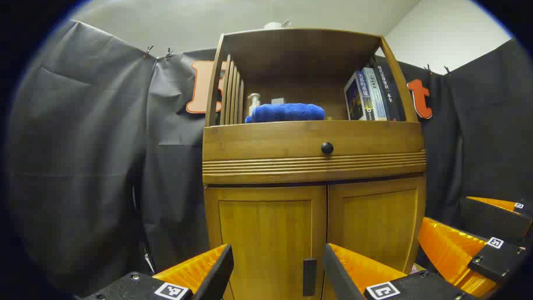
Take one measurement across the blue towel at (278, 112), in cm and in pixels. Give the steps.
Actual span ≈ 17.5 cm
Opposite edges: (251, 113), (324, 111)
Span in the image = √((324 - 251)² + (113 - 111)²) = 73 px
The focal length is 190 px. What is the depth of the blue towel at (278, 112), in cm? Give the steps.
Depth = focal length × actual span / span in the image = 190 × 17.5 / 73 = 45.5 cm
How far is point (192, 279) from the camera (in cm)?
8.2
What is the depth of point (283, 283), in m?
0.363
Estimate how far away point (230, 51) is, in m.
0.588
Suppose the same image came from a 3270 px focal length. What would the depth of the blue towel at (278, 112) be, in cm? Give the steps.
Depth = focal length × actual span / span in the image = 3270 × 17.5 / 73 = 783.9 cm
